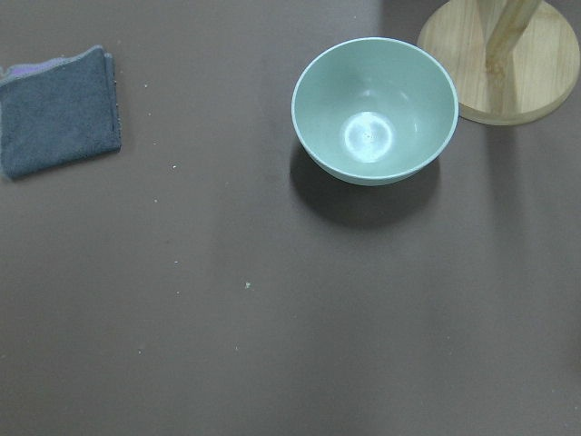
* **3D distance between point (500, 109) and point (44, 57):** 479 millimetres
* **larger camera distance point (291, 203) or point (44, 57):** Point (44, 57)
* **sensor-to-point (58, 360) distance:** 362 millimetres
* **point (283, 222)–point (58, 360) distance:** 228 millimetres
